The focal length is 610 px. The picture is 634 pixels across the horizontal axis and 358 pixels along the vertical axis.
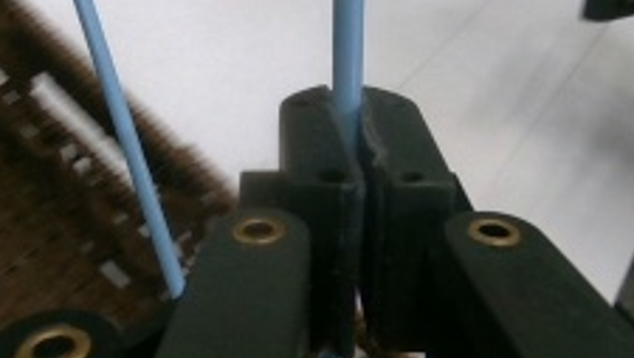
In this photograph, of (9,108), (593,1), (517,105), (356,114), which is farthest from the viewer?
(517,105)

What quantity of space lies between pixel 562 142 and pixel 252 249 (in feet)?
1.428

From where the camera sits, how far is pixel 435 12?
19.51 inches

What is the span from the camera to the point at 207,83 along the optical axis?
384 mm

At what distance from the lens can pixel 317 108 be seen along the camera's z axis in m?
0.113

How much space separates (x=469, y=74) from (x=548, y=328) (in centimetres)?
42.7

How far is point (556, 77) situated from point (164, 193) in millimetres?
377

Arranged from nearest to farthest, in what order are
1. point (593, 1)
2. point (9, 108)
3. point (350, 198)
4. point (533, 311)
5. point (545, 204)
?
point (533, 311) < point (350, 198) < point (9, 108) < point (593, 1) < point (545, 204)

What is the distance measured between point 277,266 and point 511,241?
0.031 metres

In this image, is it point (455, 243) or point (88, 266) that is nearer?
point (455, 243)

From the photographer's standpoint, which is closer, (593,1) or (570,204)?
(593,1)

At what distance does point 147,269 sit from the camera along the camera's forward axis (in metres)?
0.279

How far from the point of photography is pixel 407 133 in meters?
0.102

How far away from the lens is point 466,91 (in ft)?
1.507

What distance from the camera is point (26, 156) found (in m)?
0.290

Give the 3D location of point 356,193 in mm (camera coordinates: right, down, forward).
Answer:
(6, 2, 89)

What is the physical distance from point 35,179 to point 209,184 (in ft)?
0.437

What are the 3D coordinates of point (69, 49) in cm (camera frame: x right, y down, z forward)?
(-9.4, -4.9, 23.1)

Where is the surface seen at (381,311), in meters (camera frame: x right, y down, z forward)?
(0.010, 0.020, 0.091)

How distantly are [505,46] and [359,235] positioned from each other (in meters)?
0.452

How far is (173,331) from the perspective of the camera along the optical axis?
0.062 metres

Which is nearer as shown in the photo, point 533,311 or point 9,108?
point 533,311

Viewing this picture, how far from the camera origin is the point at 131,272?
29.3 centimetres
